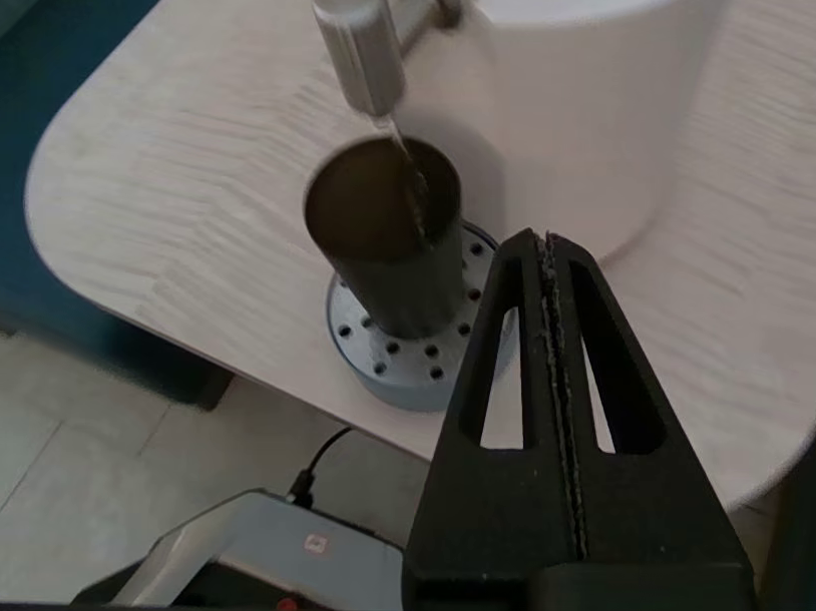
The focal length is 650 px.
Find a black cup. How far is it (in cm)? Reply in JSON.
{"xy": [382, 198], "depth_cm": 32.6}
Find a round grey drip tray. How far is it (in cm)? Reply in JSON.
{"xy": [404, 369], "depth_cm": 39.2}
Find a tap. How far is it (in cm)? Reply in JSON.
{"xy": [373, 28], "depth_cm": 21.8}
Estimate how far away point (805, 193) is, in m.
0.486
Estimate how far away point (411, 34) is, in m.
0.260
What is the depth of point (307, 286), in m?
0.474
